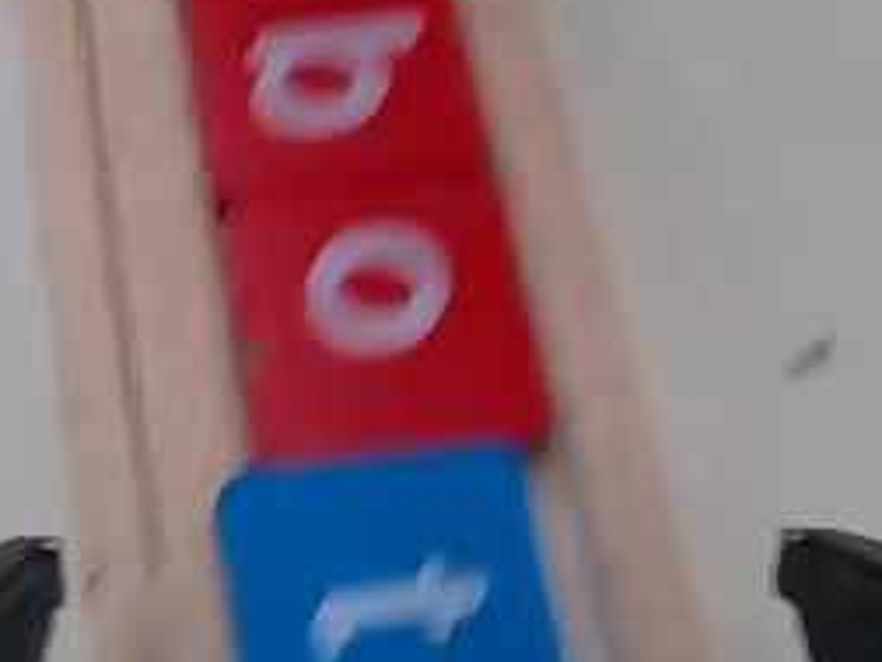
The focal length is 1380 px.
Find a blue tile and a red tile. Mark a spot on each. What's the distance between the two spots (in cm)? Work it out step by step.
Blue tile: at (386, 583), depth ≈ 13.5 cm
Red tile: at (330, 57), depth ≈ 15.3 cm
Difference in the image plane ≈ 5.7 cm
Depth difference = 15.3 − 13.5 = 1.8 cm
Distance = √(difference in the image plane² + depth difference²) = √(5.7² + 1.8²) = 6.0 cm
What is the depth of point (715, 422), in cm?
15.2
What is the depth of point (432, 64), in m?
0.153
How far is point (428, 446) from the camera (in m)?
0.140
